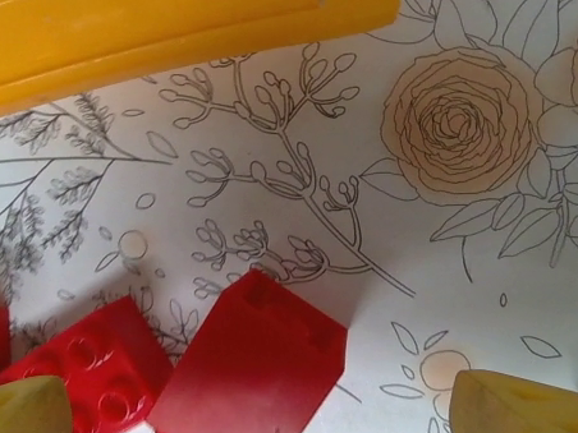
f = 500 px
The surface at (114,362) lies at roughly 128 millimetres from the camera.
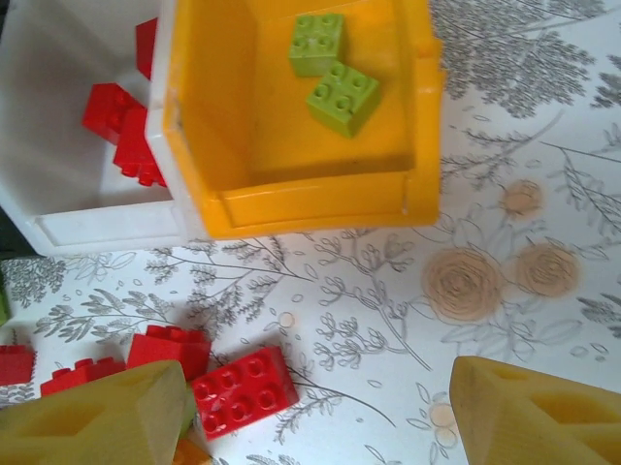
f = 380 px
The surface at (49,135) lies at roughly 238 millimetres from the camera.
